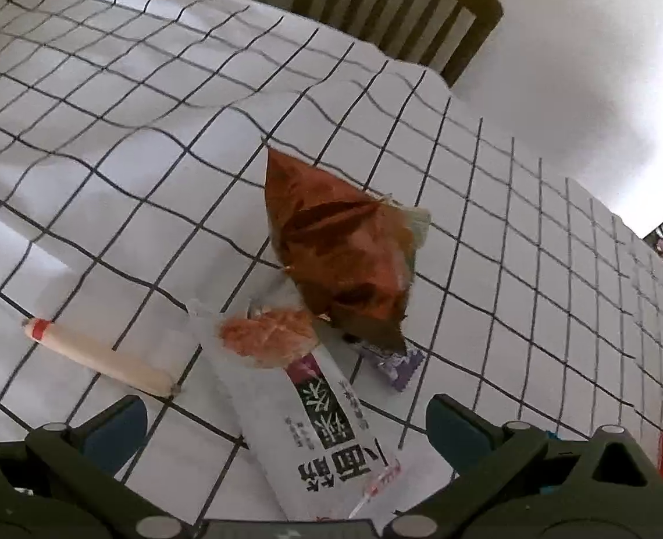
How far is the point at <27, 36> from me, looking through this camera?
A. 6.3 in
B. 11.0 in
B. 11.0 in
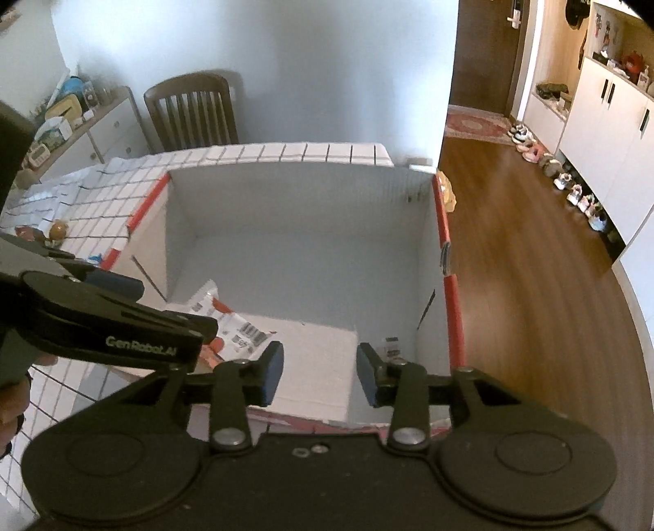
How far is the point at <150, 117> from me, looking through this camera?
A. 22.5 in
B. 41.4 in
B. 41.4 in
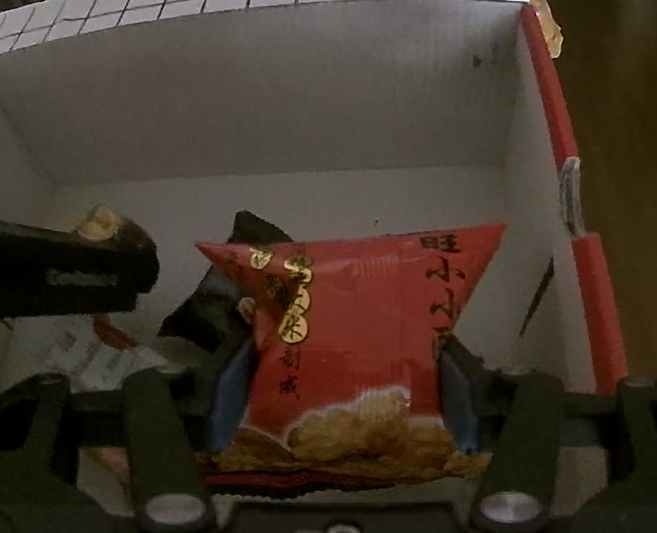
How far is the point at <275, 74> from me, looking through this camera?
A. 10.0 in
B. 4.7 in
A. 10.0 in
